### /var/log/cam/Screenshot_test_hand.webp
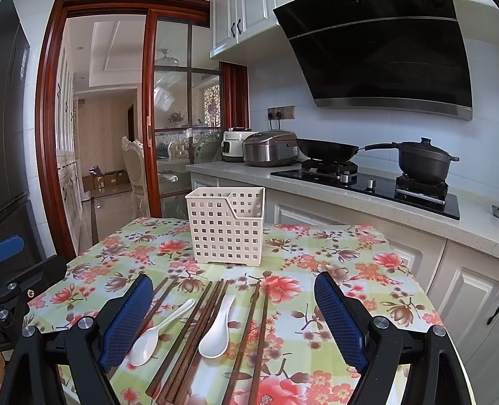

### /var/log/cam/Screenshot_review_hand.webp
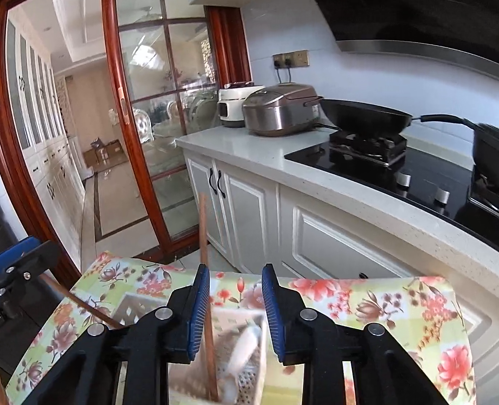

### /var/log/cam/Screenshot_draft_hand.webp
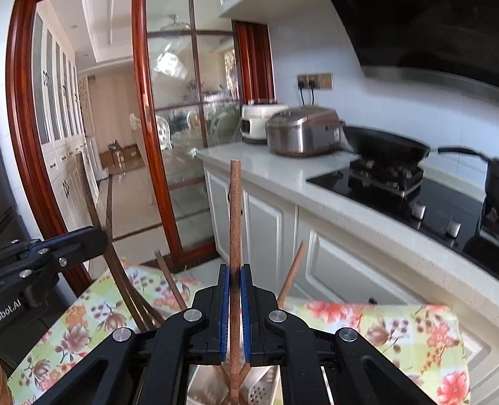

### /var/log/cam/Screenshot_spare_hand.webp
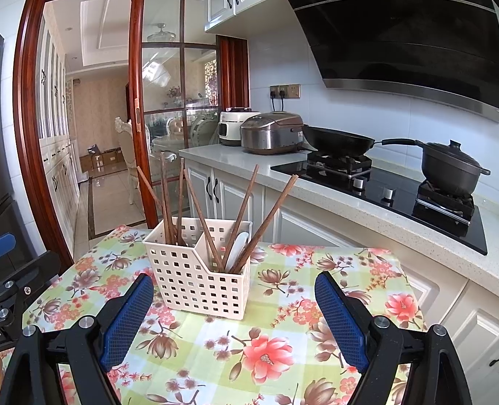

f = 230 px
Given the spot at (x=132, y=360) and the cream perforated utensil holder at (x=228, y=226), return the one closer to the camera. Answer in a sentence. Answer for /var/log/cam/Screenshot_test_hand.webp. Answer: Depth-wise, of the spot at (x=132, y=360) and the cream perforated utensil holder at (x=228, y=226), the nearer is the spot at (x=132, y=360).
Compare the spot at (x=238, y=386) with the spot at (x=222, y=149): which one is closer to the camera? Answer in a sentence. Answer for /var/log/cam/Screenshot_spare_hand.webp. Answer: In the depth comparison of the spot at (x=238, y=386) and the spot at (x=222, y=149), the closer one is the spot at (x=238, y=386).
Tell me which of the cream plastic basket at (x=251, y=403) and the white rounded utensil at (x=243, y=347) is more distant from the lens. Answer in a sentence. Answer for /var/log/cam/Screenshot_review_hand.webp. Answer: Of the cream plastic basket at (x=251, y=403) and the white rounded utensil at (x=243, y=347), the camera is farther from the white rounded utensil.
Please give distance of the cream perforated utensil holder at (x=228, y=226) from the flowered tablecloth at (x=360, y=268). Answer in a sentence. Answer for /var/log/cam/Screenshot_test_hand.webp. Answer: Going straight from the cream perforated utensil holder at (x=228, y=226) to the flowered tablecloth at (x=360, y=268) covers 30.0 centimeters.
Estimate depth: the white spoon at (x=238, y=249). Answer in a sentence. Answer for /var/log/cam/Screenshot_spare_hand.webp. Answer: The camera is separated from the white spoon at (x=238, y=249) by 34.3 centimeters.
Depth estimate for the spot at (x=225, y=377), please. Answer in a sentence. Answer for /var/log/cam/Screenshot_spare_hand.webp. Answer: The z-distance from the camera to the spot at (x=225, y=377) is 24.2 centimeters.
